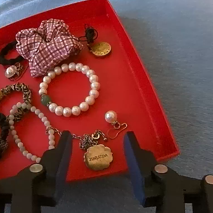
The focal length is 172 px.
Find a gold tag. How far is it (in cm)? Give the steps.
Pixel: (98, 158)
Edges: (84, 160), (113, 155)
Size in pixels = sqrt((113 - 84)^2 + (160 - 155)^2) = 29 px
Actual size ≈ 2.6 cm
Depth = focal length * actual size / size in pixels = 172 * 2.6 / 29 = 15.4 cm
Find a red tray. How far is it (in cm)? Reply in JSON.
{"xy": [144, 77], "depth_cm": 15.5}
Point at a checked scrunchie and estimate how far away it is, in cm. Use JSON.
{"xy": [47, 46], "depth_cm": 18.8}
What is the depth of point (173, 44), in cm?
20.9
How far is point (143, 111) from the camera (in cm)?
16.4
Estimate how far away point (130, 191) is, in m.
0.126
